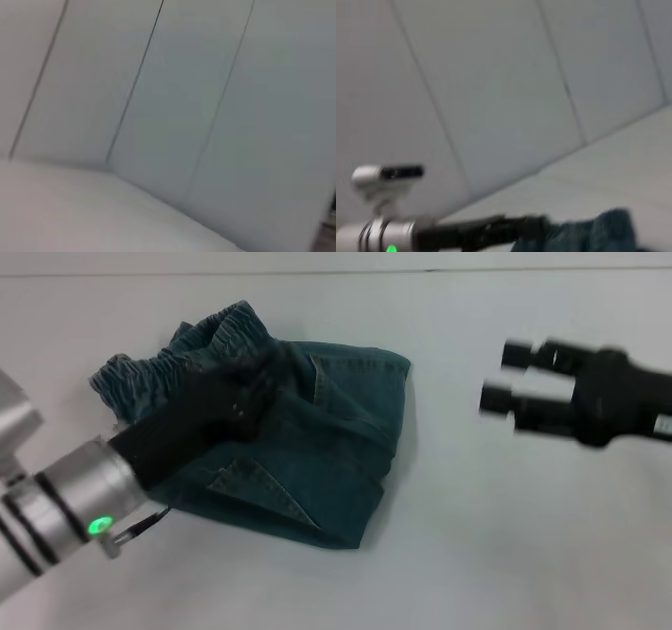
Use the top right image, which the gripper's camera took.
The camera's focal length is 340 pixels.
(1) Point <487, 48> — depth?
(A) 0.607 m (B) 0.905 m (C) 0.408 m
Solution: B
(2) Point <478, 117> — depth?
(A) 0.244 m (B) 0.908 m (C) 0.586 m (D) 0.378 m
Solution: B
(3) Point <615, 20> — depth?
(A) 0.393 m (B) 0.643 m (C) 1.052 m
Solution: C
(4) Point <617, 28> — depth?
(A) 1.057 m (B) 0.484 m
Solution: A
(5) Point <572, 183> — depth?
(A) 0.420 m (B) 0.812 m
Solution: B
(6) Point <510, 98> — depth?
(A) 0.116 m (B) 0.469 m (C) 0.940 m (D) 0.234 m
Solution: C
